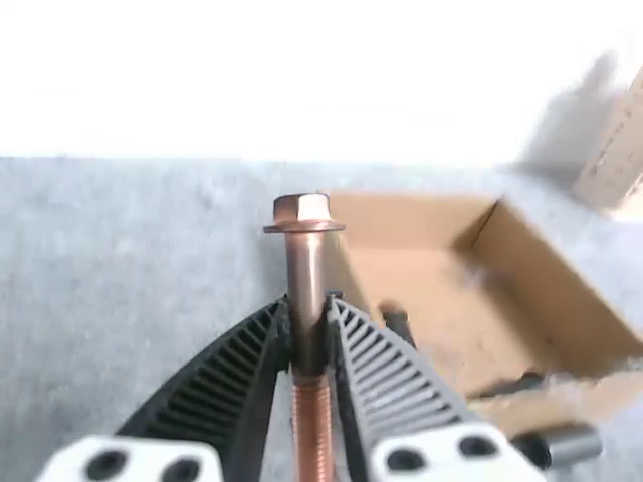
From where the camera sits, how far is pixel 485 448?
0.244 ft

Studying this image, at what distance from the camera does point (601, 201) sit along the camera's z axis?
0.508m

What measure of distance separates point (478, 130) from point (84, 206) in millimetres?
414

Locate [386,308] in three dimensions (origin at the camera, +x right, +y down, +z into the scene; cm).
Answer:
(3.9, 4.1, 27.8)

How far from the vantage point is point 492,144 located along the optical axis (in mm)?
542

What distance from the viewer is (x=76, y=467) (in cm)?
6.8

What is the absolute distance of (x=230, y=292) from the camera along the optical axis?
11.21 inches

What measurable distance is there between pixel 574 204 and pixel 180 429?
55.0 cm

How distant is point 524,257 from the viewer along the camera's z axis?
33.0 cm

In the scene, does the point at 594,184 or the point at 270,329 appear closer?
the point at 270,329

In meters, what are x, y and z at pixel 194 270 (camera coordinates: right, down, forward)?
(-0.083, 0.019, 0.294)

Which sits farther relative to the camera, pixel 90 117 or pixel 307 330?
pixel 90 117

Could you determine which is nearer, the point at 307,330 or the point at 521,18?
the point at 307,330

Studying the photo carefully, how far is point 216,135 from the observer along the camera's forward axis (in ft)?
1.366

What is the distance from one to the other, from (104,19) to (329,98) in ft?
0.644

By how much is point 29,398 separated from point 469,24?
0.452 metres

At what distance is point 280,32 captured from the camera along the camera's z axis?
1.249 feet
